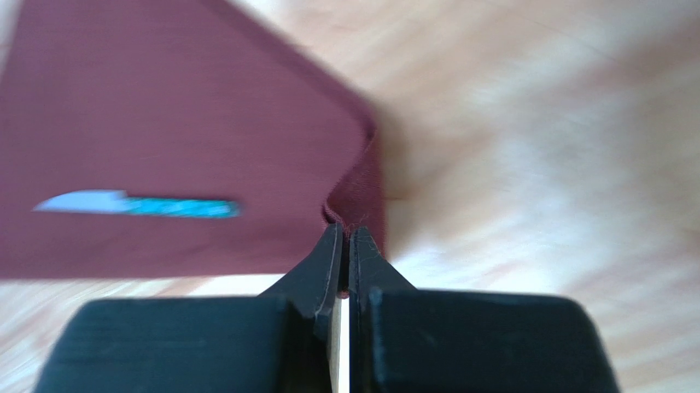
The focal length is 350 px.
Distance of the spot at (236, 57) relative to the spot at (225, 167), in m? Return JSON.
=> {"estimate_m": 0.080}
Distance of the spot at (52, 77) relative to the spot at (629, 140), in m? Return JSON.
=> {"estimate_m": 0.450}
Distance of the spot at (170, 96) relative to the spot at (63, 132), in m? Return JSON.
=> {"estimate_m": 0.139}
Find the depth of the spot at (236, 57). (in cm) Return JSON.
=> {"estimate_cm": 25.2}
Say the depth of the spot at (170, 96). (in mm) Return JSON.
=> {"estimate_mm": 277}
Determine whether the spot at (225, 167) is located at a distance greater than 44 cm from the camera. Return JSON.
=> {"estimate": false}
